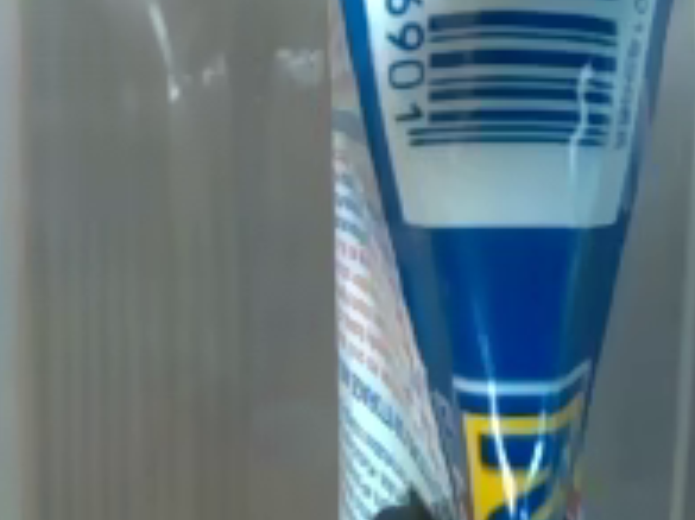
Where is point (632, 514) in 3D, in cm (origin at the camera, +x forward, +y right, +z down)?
(29.4, 7.3, 6.5)

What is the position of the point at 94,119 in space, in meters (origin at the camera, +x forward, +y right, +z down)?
(0.243, -0.051, -0.029)

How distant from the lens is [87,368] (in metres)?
0.253

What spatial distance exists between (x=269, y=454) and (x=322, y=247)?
0.048m

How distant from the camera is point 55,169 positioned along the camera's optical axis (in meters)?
0.243

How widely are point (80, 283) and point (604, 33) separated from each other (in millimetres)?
194

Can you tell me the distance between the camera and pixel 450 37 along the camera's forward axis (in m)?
0.069

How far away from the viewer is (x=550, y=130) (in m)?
0.069

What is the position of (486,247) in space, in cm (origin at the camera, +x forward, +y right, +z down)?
(7.0, 0.9, -0.1)

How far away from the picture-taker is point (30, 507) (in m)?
0.257

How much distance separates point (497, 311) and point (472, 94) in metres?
0.013

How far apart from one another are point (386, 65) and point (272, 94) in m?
0.182

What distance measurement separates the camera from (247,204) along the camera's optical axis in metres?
0.254

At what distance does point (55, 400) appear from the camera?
0.253 meters

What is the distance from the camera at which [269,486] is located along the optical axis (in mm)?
268

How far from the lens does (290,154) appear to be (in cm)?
25.4

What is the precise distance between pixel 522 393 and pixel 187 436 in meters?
0.199

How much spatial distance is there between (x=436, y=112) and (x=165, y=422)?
0.654ft
